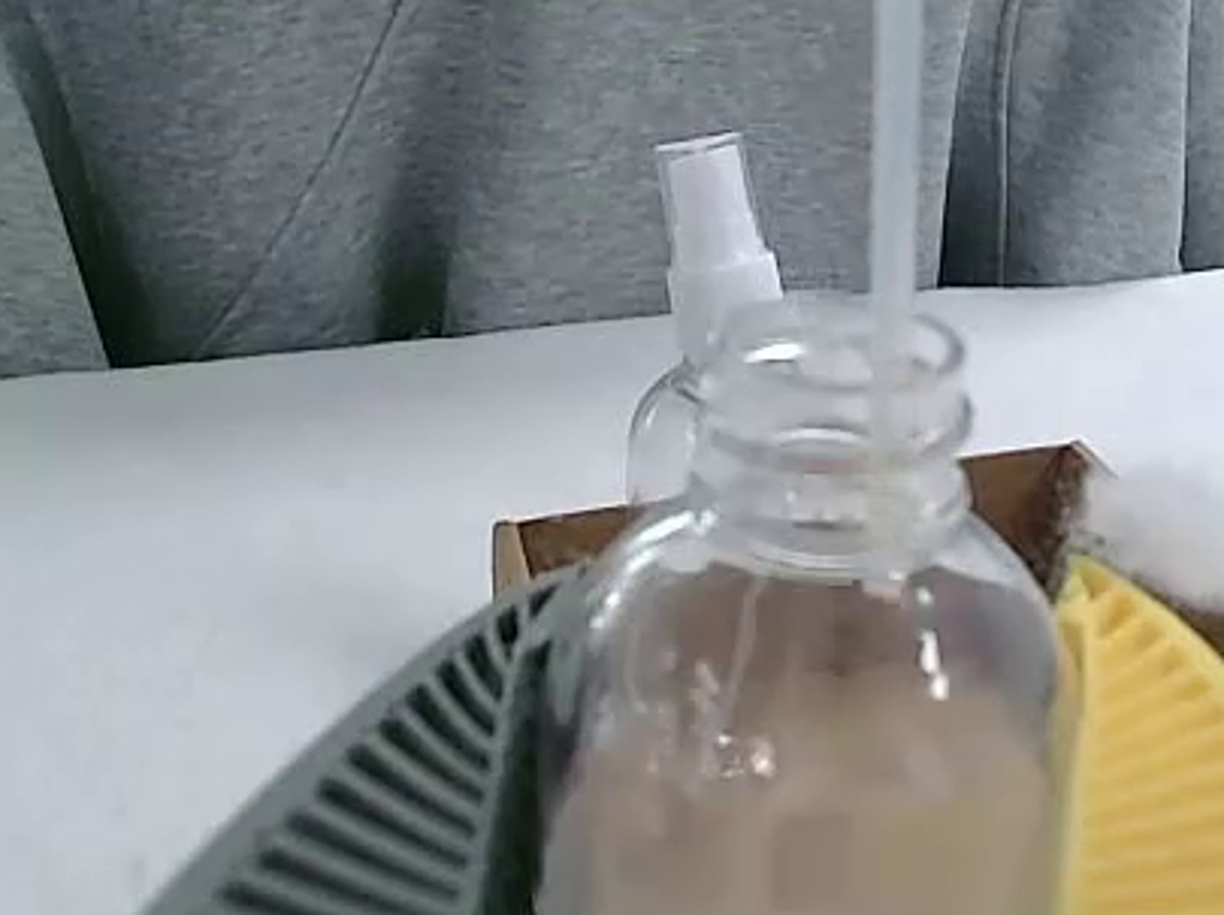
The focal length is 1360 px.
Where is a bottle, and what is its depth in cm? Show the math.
Position in the image: (805, 708)
Edge pixels: (552, 665), (1075, 678)
Apparent size = √((1075 − 552)² + (678 − 665)²) = 523 px
Physical size ≈ 4.2 cm
Depth = focal length × physical size / apparent size = 1360 × 4.2 / 523 = 10.9 cm
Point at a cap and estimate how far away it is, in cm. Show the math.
Position in the image: (717, 255)
Edge pixels: (673, 254), (759, 236)
Apparent size = √((759 − 673)² + (254 − 236)²) = 88 px
Physical size ≈ 1.7 cm
Depth = focal length × physical size / apparent size = 1360 × 1.7 / 88 = 26.3 cm
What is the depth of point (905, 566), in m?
0.108
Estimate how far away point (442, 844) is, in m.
0.089
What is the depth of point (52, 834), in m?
0.298
